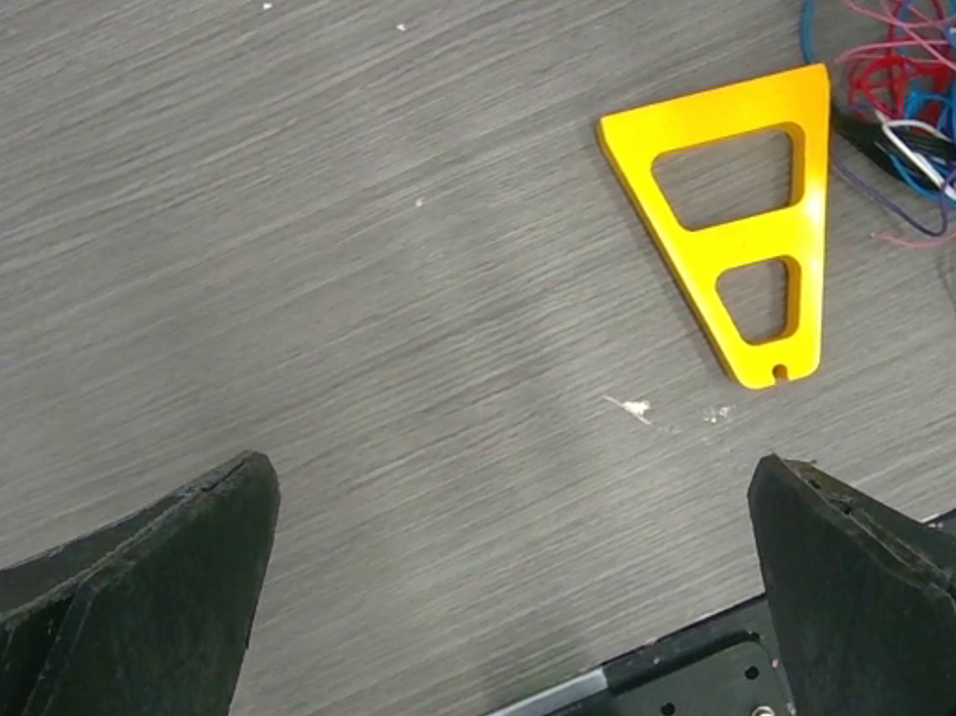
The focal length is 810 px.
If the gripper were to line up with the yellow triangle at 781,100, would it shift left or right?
right
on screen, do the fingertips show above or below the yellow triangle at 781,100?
below
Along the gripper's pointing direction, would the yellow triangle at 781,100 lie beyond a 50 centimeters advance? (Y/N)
N
